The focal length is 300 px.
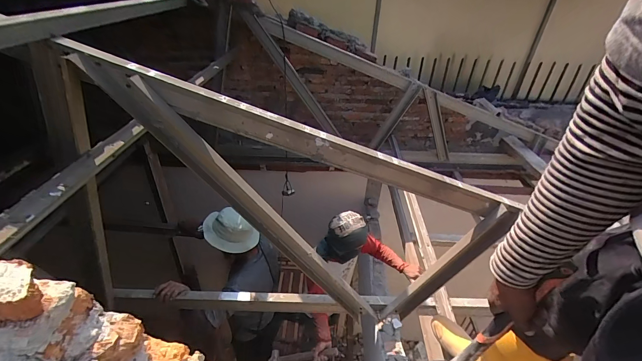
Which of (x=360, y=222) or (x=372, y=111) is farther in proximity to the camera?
(x=372, y=111)

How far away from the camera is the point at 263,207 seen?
90.2cm

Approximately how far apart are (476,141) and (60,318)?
2.569 meters

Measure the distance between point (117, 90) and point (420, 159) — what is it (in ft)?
6.985

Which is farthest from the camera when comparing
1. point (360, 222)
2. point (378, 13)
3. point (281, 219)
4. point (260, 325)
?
point (378, 13)

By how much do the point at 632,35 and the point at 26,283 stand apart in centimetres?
64.8

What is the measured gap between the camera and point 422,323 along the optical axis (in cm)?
132.5

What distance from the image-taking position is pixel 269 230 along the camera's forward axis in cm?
98.4

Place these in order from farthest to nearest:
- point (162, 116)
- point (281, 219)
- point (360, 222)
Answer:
point (360, 222), point (281, 219), point (162, 116)

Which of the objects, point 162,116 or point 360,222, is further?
point 360,222

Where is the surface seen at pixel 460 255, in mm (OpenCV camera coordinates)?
(462, 249, 980)

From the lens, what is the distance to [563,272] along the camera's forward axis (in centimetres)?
45.7

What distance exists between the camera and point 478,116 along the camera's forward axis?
89.73 inches

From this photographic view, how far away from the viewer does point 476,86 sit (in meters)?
2.291

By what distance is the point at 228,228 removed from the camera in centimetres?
136.0

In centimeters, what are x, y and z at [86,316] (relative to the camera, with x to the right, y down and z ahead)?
(-30.7, 17.8, 38.8)

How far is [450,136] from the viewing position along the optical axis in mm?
2358

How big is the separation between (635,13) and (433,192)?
2.192ft

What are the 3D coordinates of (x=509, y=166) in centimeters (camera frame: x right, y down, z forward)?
(151.0, -11.4, 237.6)

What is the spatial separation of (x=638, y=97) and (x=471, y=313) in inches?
45.61

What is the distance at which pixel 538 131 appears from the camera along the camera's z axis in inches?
92.13

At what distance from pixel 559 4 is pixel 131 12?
259.1cm

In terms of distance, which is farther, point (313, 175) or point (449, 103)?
point (313, 175)
